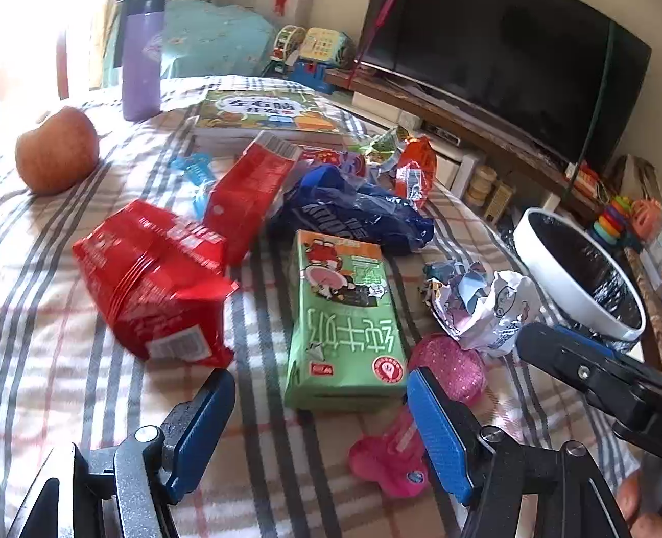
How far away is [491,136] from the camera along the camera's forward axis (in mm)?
1005

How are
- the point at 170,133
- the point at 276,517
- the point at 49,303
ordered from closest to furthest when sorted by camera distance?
the point at 276,517, the point at 49,303, the point at 170,133

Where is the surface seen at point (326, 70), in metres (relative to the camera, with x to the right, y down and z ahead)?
(-0.013, -0.941, 1.279)

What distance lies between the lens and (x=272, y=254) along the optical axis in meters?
0.197

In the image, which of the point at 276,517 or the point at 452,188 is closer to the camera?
the point at 276,517

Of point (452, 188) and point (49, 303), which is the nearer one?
point (49, 303)

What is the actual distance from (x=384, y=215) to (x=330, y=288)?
74 mm

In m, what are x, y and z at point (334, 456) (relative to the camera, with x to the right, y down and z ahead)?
(0.002, 0.081, 0.119)

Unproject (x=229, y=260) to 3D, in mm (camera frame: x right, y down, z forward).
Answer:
(-59, -6, 177)

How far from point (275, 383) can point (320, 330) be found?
3.5 centimetres

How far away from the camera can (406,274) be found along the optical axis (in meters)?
0.211

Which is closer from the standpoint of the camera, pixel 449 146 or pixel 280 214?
pixel 280 214

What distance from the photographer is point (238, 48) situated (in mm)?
1338

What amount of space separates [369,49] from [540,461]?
5.332 feet

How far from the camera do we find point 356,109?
1.255 meters

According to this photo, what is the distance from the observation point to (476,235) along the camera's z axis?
0.915 feet

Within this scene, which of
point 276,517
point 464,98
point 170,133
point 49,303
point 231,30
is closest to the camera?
point 276,517

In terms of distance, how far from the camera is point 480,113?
3.569 feet

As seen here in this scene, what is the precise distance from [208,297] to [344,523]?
0.105 meters

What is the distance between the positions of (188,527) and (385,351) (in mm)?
111

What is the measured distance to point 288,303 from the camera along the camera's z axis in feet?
0.558

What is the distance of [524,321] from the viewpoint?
0.148 m

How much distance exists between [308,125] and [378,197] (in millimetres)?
189
